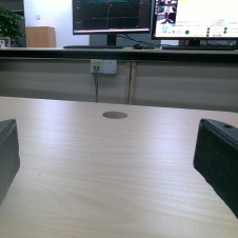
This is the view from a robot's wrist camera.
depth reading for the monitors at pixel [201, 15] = 1.57 metres
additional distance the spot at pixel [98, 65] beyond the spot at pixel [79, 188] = 1.23 metres
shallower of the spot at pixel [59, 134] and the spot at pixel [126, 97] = the spot at pixel [59, 134]
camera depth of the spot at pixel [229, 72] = 1.42 metres
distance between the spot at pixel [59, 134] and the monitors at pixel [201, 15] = 1.55 metres
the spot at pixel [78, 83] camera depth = 1.52 metres
